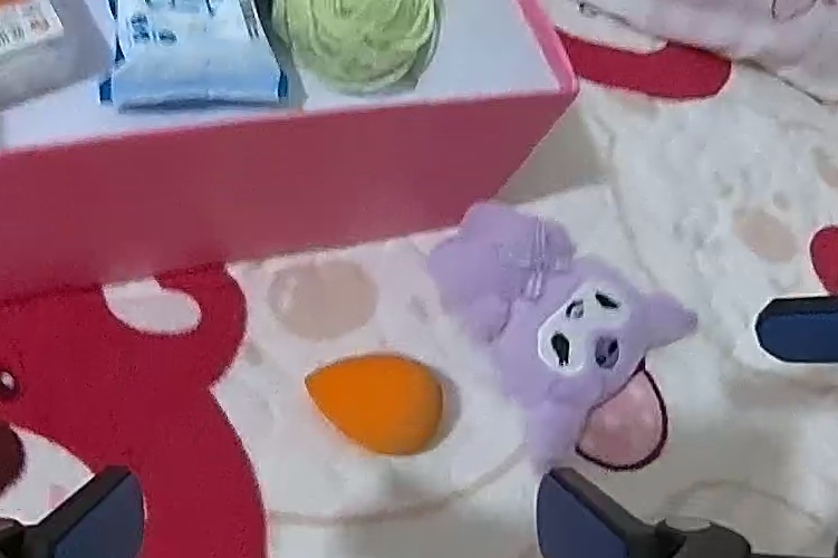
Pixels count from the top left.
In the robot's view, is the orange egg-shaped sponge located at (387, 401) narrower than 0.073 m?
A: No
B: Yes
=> B
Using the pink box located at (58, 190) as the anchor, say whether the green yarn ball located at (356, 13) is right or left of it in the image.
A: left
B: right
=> B
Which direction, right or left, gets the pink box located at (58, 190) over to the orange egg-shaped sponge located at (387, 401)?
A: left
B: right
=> B
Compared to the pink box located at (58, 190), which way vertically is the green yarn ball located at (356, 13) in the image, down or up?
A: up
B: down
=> A
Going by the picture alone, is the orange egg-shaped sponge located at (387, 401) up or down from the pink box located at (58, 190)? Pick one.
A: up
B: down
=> B
